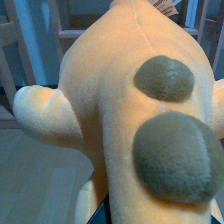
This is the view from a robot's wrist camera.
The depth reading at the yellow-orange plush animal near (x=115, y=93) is 7.0 centimeters.
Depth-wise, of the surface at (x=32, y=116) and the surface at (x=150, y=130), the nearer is the surface at (x=150, y=130).
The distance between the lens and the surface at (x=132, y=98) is 6.3 centimeters.
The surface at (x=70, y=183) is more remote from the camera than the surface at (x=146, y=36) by 63.5 centimeters.
